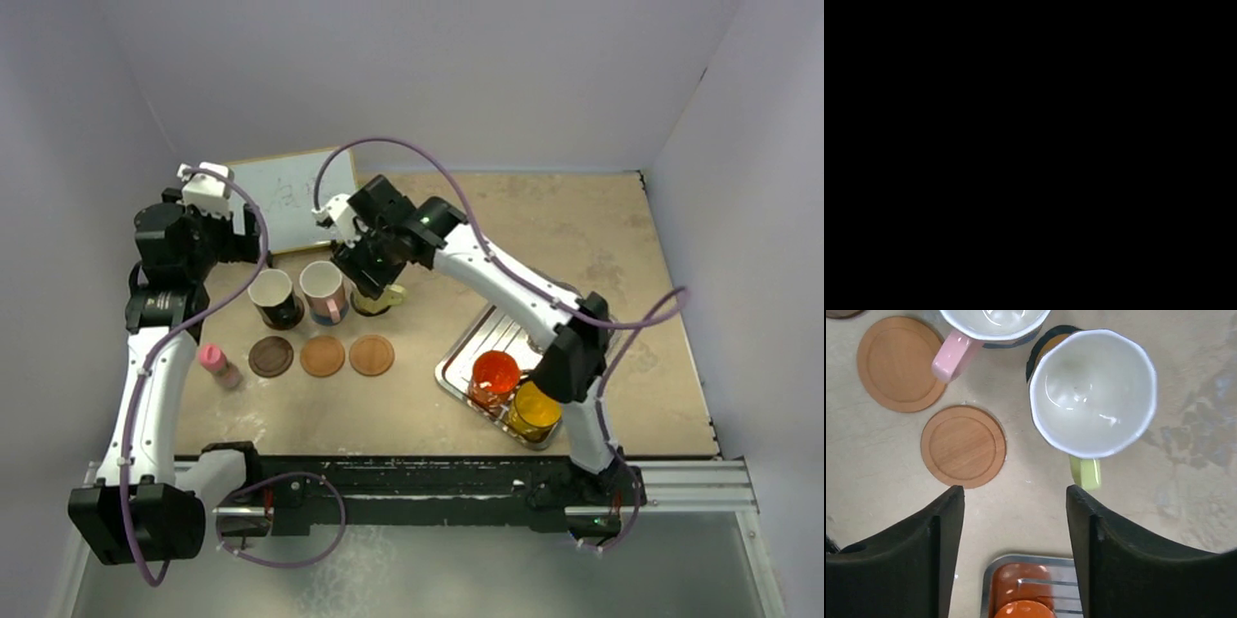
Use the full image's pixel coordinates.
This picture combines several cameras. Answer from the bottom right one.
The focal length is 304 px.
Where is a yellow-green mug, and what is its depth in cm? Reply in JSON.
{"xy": [1093, 393], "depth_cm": 27.6}
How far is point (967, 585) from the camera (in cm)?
37.7
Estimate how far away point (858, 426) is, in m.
0.316
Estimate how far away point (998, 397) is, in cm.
30.8
